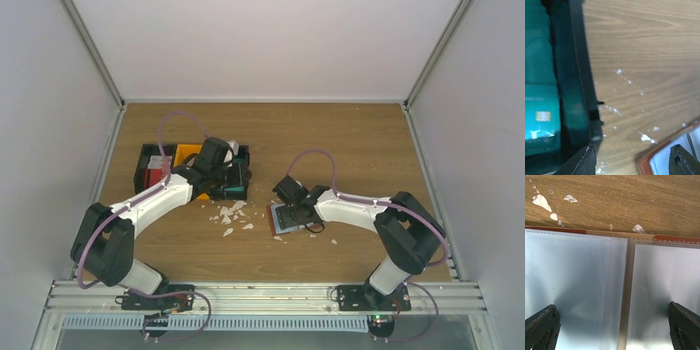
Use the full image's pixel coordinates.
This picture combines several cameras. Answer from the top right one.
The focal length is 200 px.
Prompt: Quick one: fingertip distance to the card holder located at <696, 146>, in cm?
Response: ~20.4 cm

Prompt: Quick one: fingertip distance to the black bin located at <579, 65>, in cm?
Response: ~6.9 cm

